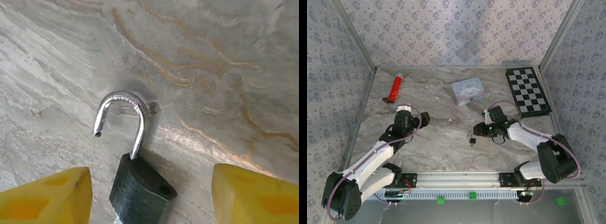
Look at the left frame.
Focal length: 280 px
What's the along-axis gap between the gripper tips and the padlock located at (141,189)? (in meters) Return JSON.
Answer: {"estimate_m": 0.021}
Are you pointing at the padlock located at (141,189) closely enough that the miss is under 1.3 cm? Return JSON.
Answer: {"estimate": false}
